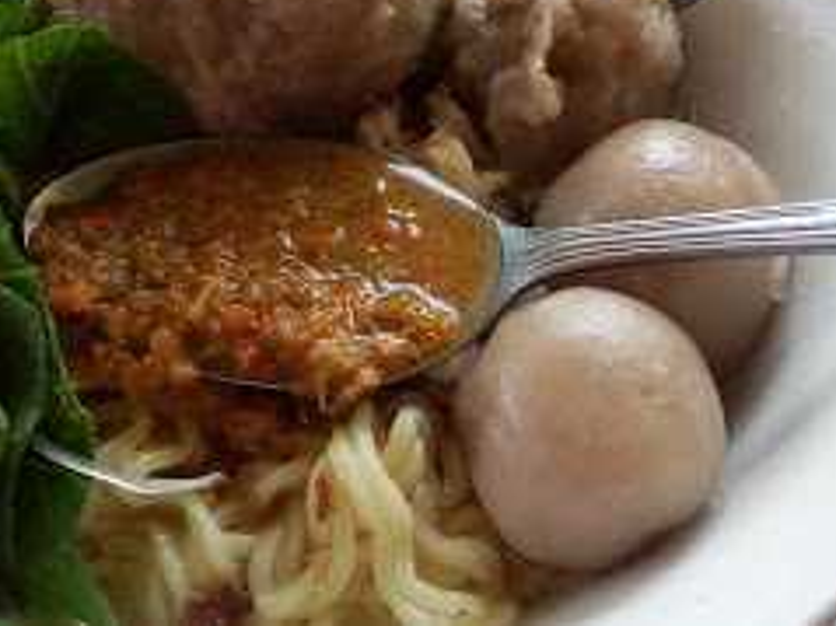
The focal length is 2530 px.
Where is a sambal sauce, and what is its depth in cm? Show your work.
Pixel: (260, 274)
Endpoints: (47, 285), (494, 260)
Size in pixels = √((494 - 47)² + (285 - 260)²) = 448 px
Real size ≈ 6.3 cm
Distance = focal length × real size / size in pixels = 2530 × 6.3 / 448 = 35.6 cm
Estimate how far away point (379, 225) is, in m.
0.361
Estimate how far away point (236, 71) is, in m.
0.366
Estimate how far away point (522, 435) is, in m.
0.332
